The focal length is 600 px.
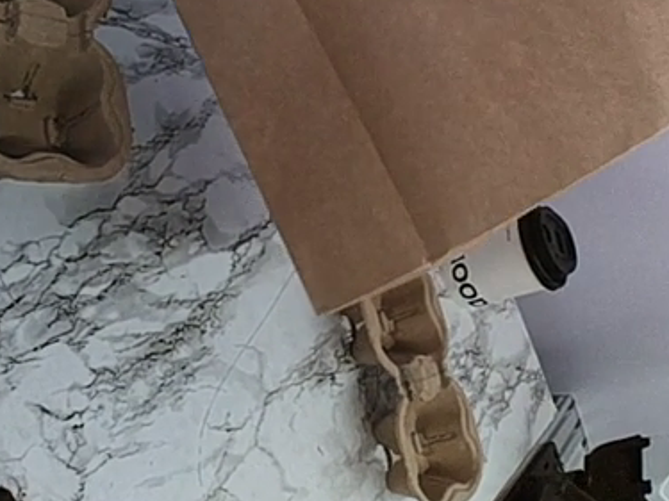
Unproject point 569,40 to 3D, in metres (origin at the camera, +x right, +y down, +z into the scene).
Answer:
(0.091, -0.078, 0.208)

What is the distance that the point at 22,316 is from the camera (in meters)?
0.29

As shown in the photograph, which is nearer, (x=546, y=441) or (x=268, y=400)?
(x=268, y=400)

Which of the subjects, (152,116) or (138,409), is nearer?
(138,409)

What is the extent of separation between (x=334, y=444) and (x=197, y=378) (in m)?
0.12

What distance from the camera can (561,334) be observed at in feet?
2.52

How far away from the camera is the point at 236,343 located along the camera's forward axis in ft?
1.29

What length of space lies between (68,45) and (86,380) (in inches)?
7.81

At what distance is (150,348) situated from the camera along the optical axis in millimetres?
344

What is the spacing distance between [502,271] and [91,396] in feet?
1.29

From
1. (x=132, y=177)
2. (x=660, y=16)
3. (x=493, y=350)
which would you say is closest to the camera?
(x=660, y=16)

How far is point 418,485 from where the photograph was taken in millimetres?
451

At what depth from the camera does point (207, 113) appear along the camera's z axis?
1.481ft

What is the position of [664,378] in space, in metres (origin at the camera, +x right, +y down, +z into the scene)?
(0.429, 0.169, 0.694)

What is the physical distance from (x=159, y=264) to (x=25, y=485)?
16.3 cm

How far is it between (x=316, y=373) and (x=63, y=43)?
0.29 metres

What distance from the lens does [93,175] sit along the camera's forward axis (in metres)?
0.30

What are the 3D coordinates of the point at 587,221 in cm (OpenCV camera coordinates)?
(32.4, -3.3, 72.5)

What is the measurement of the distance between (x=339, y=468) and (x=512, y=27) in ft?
1.06

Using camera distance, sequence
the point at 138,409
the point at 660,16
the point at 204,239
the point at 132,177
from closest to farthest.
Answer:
the point at 660,16, the point at 138,409, the point at 132,177, the point at 204,239

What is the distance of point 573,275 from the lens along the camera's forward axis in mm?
746

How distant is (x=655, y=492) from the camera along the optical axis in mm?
467

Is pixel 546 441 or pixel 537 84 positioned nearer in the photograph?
pixel 537 84
